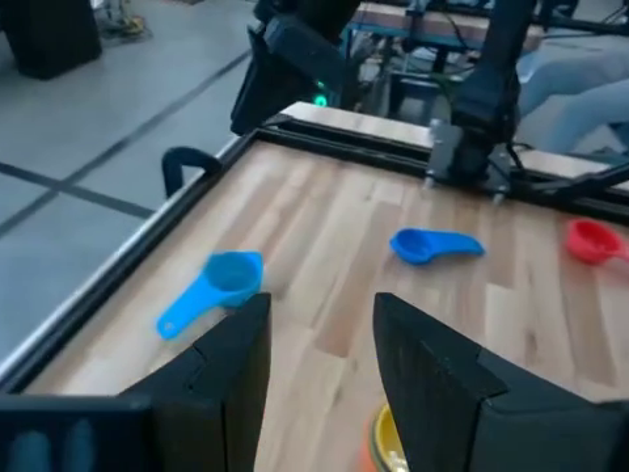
depth of pixel <219, 227>
Tell me briefly.
The depth of pixel <219, 227> is 58.6 cm.
Which of these is closer to the viewer: pixel <222, 96> or pixel <464, 384>? Tell me briefly.
Out of pixel <222, 96> and pixel <464, 384>, closest to the camera is pixel <464, 384>.
Depth reading at pixel <513, 83>? Tell me briefly.
Pixel <513, 83> is at a depth of 58.2 cm.
I need to know: is pixel <32, 190> over 400 cm from the camera? Answer yes or no.
no
